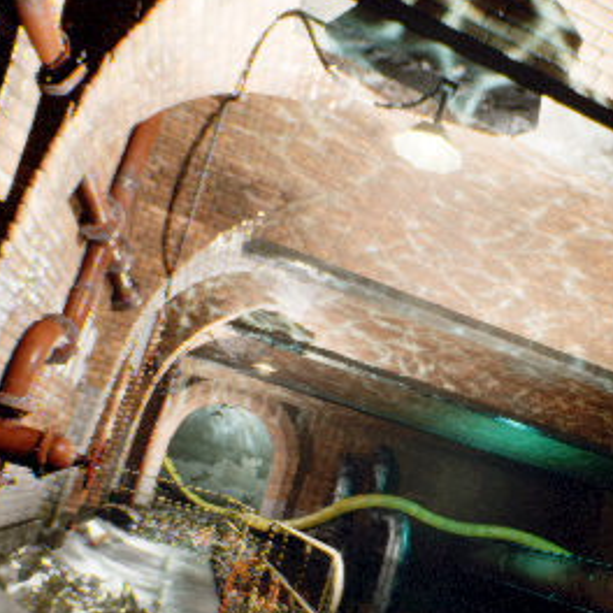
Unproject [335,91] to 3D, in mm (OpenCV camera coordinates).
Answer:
(281, -1569, 5941)

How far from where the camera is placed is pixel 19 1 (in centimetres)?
348

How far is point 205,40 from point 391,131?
2.28 metres

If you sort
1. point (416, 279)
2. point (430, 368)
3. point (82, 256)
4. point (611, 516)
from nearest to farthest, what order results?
1. point (82, 256)
2. point (416, 279)
3. point (430, 368)
4. point (611, 516)

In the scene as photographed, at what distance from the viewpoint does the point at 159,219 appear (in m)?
8.67

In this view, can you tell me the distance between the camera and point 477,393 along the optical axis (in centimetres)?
1419

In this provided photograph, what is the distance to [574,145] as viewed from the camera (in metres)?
4.91

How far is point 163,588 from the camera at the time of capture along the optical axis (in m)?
10.2

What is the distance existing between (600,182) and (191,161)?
4231mm

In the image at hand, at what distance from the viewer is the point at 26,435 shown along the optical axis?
5.37 metres

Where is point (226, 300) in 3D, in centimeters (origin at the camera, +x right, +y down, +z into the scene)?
(-123, -2, 1343)

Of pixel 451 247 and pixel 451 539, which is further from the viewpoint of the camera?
pixel 451 539

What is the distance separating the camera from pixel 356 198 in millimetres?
8105

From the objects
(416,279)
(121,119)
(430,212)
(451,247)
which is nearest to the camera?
(121,119)

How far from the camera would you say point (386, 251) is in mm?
8846

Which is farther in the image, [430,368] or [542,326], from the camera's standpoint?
[430,368]

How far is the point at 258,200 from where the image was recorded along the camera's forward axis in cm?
836

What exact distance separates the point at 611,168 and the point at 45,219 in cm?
350

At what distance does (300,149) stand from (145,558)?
733 centimetres

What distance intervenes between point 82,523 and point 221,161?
5.57 m

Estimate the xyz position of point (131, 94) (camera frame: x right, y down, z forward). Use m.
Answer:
(-0.87, -1.10, 4.54)

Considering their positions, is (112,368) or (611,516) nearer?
(112,368)

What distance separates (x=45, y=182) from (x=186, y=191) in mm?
4368
